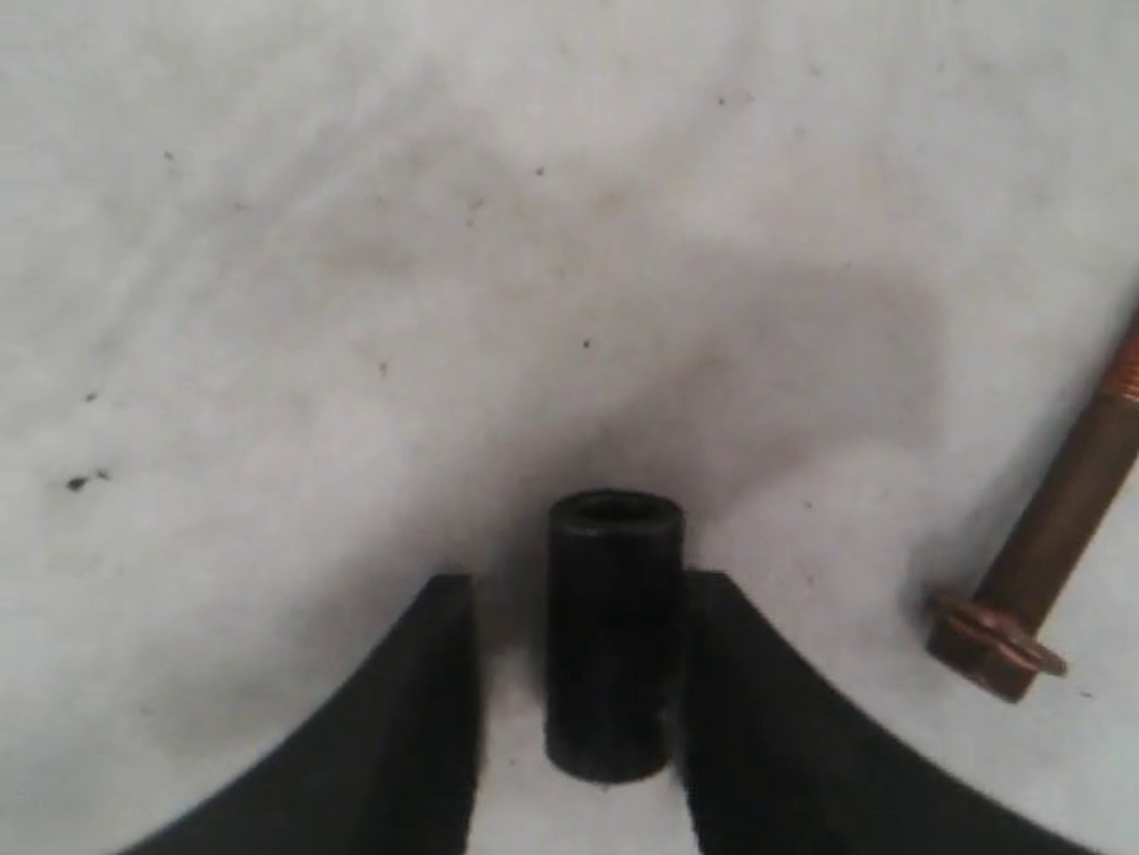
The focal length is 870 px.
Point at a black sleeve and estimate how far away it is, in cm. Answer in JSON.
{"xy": [609, 642], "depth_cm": 10.8}
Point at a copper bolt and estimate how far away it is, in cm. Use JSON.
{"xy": [1047, 544], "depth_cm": 13.3}
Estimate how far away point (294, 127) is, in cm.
10.2
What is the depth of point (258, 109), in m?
0.101
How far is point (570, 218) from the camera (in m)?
0.112
